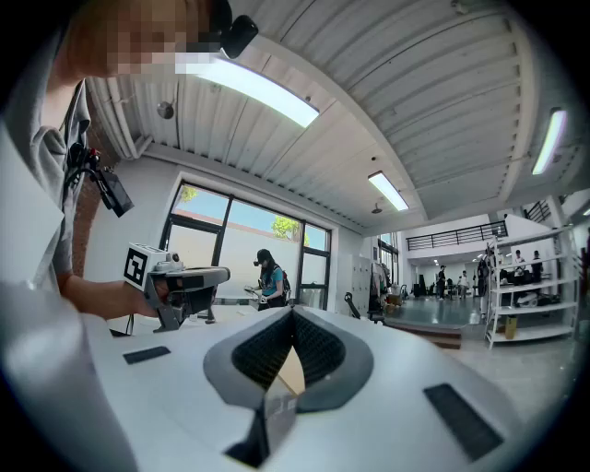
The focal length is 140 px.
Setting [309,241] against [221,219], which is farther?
[309,241]

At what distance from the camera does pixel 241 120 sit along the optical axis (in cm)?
130.1

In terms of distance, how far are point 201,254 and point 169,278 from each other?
2.329 meters

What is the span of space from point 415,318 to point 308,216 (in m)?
4.025

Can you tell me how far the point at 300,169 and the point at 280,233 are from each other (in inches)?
55.30

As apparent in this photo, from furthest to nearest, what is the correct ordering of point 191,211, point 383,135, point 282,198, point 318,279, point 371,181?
1. point 318,279
2. point 282,198
3. point 191,211
4. point 371,181
5. point 383,135

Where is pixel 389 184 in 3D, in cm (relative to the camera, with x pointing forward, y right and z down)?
(161.1, 128.9, -74.2)

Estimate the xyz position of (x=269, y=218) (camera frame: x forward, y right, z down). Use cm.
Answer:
(290.4, -52.6, -45.2)

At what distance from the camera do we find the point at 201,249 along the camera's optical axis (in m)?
2.085

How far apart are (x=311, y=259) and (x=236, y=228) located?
1.854 meters

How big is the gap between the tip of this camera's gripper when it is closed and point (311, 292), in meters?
3.403

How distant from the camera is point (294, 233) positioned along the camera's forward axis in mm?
3203

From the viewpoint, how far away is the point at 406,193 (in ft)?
7.240

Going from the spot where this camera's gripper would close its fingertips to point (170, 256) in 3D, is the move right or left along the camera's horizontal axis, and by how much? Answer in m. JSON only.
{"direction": "left", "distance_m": 0.238}

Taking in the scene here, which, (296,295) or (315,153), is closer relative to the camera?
(315,153)

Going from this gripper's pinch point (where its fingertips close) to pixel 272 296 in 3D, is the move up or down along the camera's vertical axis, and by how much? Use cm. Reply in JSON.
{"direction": "down", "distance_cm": 71.2}

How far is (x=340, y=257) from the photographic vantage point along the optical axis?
333.0 centimetres

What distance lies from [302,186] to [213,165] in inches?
64.03

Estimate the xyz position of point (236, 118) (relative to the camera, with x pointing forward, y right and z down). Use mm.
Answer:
(1267, -682, -1425)

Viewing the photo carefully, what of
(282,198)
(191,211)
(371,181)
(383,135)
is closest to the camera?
(383,135)

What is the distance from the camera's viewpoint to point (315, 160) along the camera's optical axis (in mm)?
1895

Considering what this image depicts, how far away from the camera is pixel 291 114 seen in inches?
37.78

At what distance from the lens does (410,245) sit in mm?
4941

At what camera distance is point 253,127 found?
141.3 centimetres

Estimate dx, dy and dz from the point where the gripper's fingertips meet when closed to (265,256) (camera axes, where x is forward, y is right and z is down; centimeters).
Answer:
(179.5, -40.1, 18.8)

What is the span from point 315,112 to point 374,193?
2060mm

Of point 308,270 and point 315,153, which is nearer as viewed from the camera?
point 315,153
